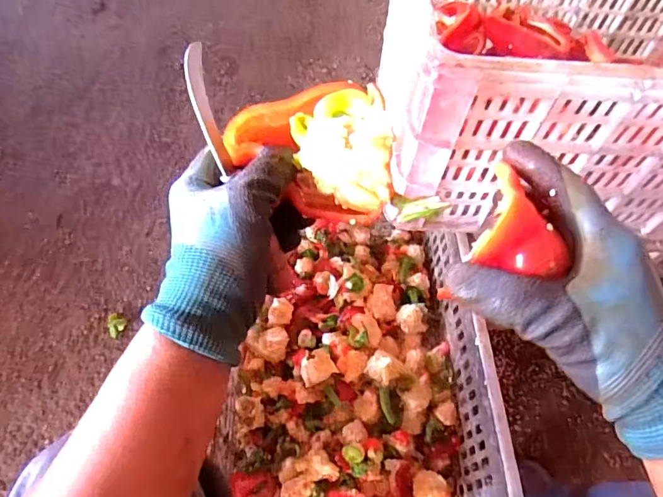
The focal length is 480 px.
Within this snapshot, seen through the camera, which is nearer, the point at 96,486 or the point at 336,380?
the point at 96,486

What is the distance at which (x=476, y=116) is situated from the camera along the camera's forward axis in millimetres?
511

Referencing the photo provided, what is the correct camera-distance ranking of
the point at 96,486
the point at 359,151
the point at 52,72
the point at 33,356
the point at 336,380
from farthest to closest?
1. the point at 52,72
2. the point at 33,356
3. the point at 336,380
4. the point at 359,151
5. the point at 96,486

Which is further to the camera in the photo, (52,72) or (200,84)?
(52,72)

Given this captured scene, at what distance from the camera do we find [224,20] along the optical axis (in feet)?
4.507

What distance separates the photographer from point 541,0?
735 mm

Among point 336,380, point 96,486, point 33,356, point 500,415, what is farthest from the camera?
point 33,356

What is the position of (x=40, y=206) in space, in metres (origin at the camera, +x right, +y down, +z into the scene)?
(-0.614, -0.088, 1.013)

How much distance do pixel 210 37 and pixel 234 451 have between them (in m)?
1.086

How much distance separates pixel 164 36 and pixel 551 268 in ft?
4.380

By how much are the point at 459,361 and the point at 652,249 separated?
345 mm

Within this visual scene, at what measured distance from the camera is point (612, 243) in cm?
25.9

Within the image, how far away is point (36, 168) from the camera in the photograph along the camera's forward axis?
41.94 inches

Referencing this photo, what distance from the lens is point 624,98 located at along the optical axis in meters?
0.481

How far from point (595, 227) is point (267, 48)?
4.000ft

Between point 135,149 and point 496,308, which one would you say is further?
point 135,149

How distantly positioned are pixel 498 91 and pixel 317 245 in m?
0.425

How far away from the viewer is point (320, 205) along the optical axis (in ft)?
1.141

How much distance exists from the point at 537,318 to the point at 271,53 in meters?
1.225

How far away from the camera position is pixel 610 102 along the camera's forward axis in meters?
0.492

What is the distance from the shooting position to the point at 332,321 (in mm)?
734

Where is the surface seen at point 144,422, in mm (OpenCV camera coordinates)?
(-102, 95, 261)

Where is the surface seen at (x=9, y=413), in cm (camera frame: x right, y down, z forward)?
(-53.7, 27.4, 79.9)
